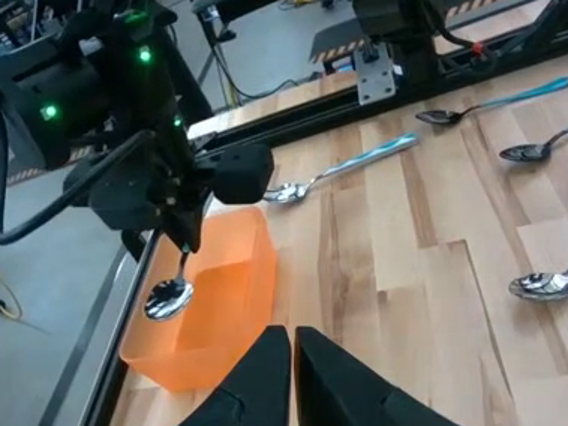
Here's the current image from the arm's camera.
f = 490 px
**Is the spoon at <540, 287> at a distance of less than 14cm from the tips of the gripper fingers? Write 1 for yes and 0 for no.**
0

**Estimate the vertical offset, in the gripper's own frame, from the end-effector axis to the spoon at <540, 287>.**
9.1cm down

